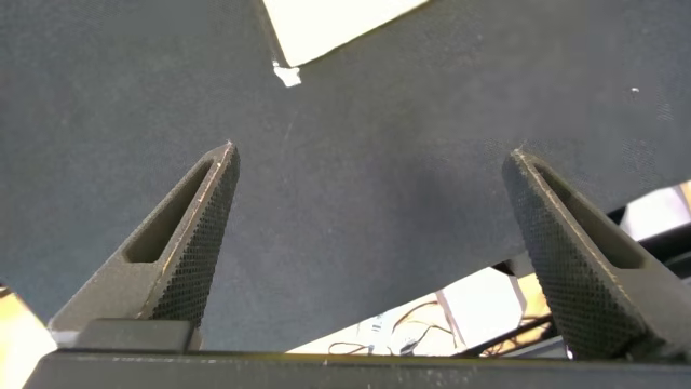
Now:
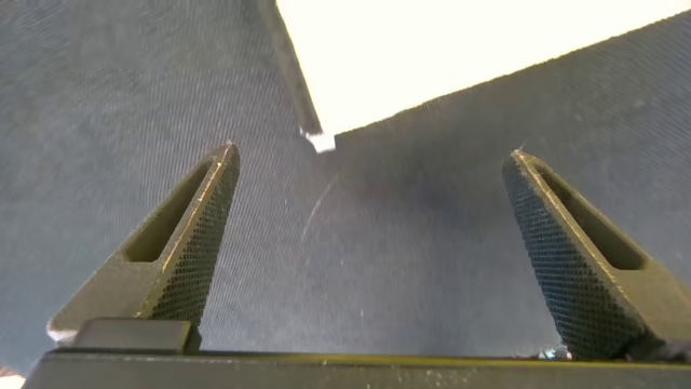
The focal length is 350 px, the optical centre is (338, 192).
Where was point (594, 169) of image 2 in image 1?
[468, 86]
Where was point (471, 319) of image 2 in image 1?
[415, 228]
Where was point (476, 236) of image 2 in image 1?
[403, 146]
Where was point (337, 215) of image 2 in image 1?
[304, 136]
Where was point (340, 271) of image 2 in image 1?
[310, 187]
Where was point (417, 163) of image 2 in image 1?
[353, 91]
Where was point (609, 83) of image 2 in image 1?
[458, 28]
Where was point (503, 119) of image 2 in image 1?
[401, 56]
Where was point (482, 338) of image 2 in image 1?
[428, 249]
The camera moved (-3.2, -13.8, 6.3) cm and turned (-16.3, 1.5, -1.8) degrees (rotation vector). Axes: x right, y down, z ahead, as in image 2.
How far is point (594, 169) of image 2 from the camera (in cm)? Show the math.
Same point in image 1: (468, 86)
Lens distortion: small
Without the rotation = (468, 86) rotated by (16.3, -1.5, 1.8) degrees = (480, -30)
Parallax in y = -30 - 169 = -199 px
Pixels from centre = -30 - 192 = -222 px
Depth = (focal length * move down - pixels from centre * move ahead) / parallax = (350 * (-13.8) - (-222) * 6.3) / (-199) = (-4830 - (-1398.6)) / (-199) = -3431.4 / (-199) = 17.2 cm
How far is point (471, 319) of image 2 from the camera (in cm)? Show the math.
Same point in image 1: (415, 228)
Lens distortion: small
Without the rotation = (415, 228) rotated by (16.3, -1.5, 1.8) degrees = (407, 130)
Parallax in y = 130 - 319 = -189 px
Pixels from centre = 130 - 192 = -62 px
Depth = (focal length * move down - pixels from centre * move ahead) / parallax = (350 * (-13.8) - (-62) * 6.3) / (-189) = (-4830 - (-390.6)) / (-189) = -4439.4 / (-189) = 23.5 cm
